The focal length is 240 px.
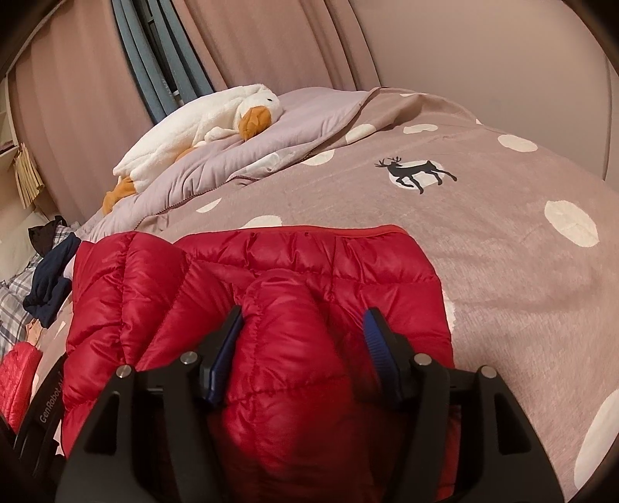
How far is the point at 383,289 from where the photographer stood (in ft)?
0.382

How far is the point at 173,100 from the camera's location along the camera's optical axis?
85.1 cm

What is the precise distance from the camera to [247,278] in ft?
0.422

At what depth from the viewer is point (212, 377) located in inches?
2.53

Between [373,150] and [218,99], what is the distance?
0.515m

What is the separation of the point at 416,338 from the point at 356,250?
0.058 m

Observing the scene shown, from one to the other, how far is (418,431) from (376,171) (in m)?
0.259

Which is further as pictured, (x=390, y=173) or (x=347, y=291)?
(x=390, y=173)

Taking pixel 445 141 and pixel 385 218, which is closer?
pixel 385 218

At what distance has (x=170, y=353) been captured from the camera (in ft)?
0.244

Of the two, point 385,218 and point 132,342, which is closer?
point 132,342

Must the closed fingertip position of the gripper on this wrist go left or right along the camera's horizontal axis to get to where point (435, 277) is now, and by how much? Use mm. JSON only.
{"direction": "right", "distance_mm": 66}

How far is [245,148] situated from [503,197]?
0.416 meters

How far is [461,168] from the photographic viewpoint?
8.07 inches

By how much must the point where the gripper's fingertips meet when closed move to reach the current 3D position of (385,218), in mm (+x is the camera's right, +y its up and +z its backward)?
(61, 65, -60)

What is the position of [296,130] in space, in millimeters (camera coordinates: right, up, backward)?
(-27, 227, -397)

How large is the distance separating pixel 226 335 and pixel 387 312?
7.3 centimetres

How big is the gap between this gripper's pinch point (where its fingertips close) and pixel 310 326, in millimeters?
47

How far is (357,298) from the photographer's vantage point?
11.7 centimetres

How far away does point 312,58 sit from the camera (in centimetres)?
86.7

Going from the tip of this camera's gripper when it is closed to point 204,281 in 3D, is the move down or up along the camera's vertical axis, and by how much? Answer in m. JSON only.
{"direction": "up", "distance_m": 0.022}

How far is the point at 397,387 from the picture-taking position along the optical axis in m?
0.062

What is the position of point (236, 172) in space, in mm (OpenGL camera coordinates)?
(-130, 142, -388)

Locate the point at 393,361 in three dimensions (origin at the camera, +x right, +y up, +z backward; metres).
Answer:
(0.028, -0.036, -0.070)

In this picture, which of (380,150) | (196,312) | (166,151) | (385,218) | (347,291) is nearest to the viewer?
(196,312)

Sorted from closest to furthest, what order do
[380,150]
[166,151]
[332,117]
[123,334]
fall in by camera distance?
[123,334]
[380,150]
[332,117]
[166,151]

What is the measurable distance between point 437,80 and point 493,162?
0.795m
